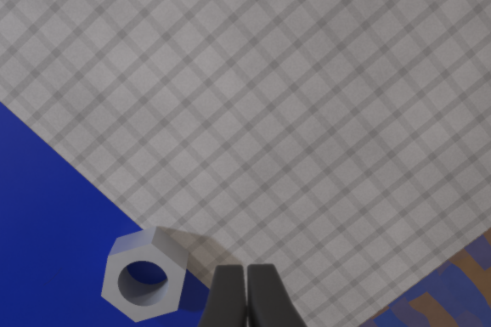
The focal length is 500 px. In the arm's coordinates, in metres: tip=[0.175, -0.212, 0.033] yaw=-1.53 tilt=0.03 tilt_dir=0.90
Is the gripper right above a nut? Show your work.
Nut: pixel (137, 292)
Spot straight below the gripper: (237, 170)
Offset right in the image ≈ -0.044 m
Offset up in the image ≈ -0.051 m
Image right, in the arm's axes = (cos(yaw), sin(yaw)) = (cos(-1.53), sin(-1.53)) = (0.041, -0.999)
Image up, in the arm's axes = (-sin(yaw), cos(yaw)) = (0.999, 0.041)
Move = offset right × image right + offset up × image up = -0.044 × (0.041, -0.999) + (-0.051) × (0.999, 0.041) = (-0.053, 0.042) m
Goal = tip + move = (0.175, -0.212) + (-0.053, 0.042) = (0.122, -0.170) m
Distance to move = √((-0.053)² + 0.042²) = 0.068 m
Lined up (within 0.02 m)? 0.068 ≥ 0.02, so no
